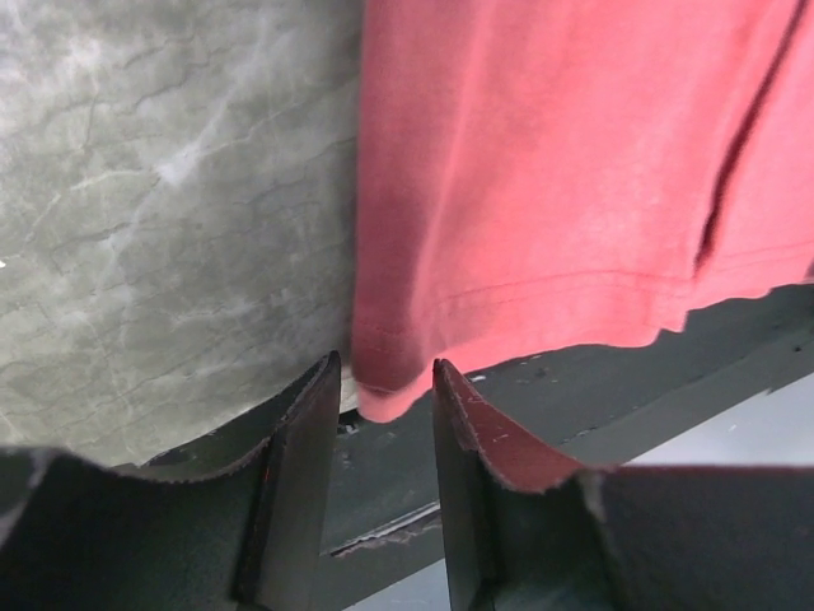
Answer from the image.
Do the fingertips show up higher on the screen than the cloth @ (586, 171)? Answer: No.
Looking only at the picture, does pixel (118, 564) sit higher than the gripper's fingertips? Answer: No.
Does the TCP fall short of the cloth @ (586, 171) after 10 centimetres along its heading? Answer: No
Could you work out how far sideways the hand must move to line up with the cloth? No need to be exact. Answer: That's 6 centimetres to the right.
